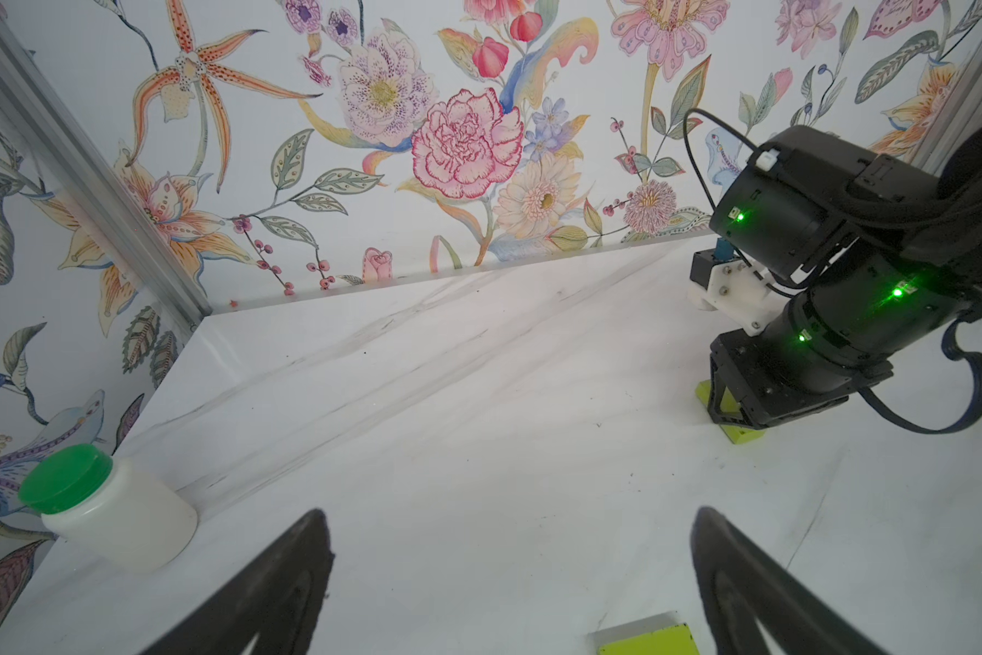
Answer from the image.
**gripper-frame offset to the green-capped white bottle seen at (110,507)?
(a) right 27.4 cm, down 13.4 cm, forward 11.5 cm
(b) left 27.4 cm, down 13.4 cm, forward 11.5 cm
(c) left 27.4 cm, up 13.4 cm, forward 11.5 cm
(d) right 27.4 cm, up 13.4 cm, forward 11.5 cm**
(b)

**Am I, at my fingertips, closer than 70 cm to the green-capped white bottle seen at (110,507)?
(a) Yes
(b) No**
(a)

